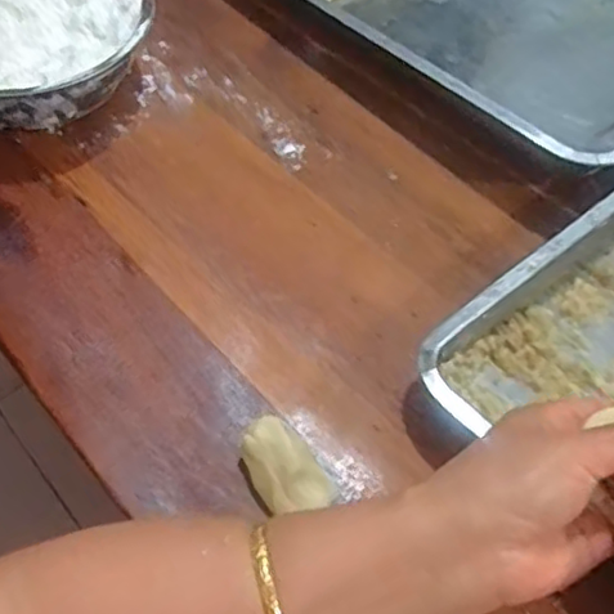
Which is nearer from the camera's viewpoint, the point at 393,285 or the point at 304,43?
the point at 393,285

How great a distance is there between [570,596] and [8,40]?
62.6 cm

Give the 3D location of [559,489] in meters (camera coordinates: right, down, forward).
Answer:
(0.101, 0.075, 0.344)

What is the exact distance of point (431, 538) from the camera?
0.336 meters

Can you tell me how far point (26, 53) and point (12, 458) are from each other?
74.4 centimetres

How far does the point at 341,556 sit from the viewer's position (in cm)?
33.8

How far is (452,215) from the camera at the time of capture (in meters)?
0.635

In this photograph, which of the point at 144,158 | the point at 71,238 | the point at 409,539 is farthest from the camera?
the point at 144,158

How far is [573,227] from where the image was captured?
22.70 inches

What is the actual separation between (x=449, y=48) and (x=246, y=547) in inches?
21.77

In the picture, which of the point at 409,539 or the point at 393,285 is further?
the point at 393,285

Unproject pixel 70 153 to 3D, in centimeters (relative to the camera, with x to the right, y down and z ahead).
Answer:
(-21.2, -13.7, 62.6)

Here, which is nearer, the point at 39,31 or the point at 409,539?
the point at 409,539

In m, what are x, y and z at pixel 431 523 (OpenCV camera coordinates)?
(0.049, 0.090, 0.338)

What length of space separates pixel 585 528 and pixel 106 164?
0.450 metres

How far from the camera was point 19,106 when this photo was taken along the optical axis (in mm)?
579

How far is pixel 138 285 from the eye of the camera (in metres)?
0.532

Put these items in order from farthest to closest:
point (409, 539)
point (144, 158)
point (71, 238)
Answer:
point (144, 158) → point (71, 238) → point (409, 539)

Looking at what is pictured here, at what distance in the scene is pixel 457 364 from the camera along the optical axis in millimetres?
534

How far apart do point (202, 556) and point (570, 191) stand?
1.450 ft

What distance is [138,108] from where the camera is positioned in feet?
2.201

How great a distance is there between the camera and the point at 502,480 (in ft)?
1.141

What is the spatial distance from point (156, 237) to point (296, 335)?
139 mm
